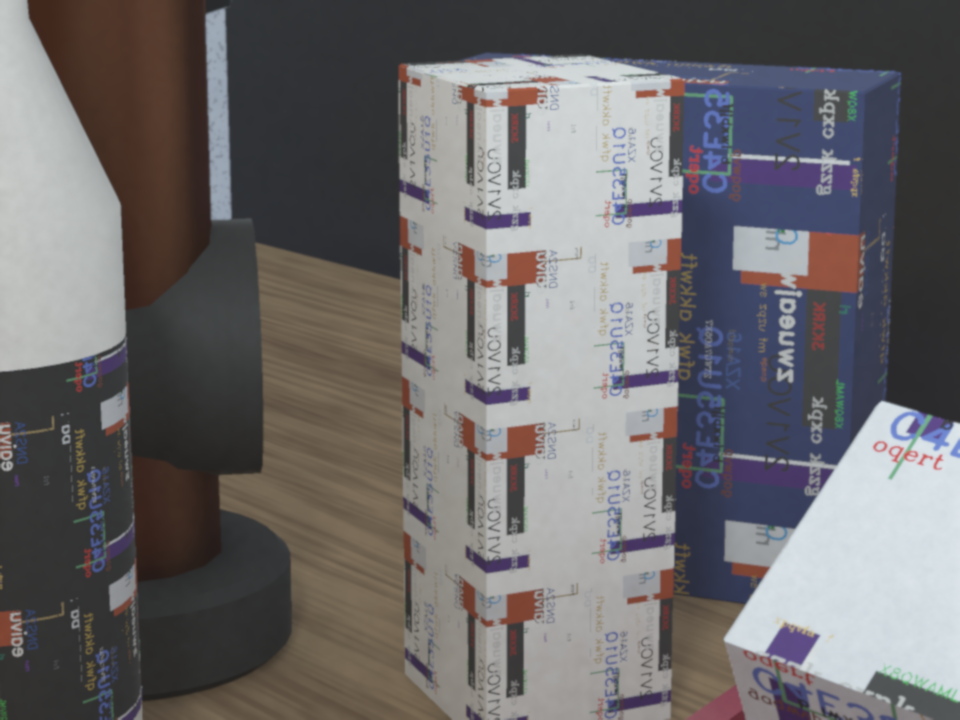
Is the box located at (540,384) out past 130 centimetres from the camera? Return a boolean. false
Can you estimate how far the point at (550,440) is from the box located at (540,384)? approx. 1.9 centimetres
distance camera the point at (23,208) approx. 56.1 centimetres
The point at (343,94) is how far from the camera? approx. 154.3 centimetres
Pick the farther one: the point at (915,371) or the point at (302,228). the point at (302,228)
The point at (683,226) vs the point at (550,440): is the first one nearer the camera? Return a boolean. false
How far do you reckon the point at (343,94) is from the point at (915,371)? approx. 52.0 centimetres
